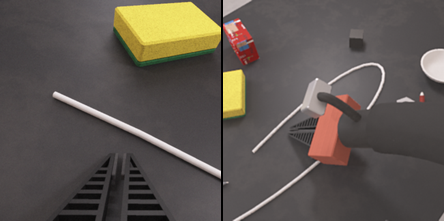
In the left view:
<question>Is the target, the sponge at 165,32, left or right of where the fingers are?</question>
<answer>right</answer>
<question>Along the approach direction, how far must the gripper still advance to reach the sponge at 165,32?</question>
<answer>0.096 meters</answer>
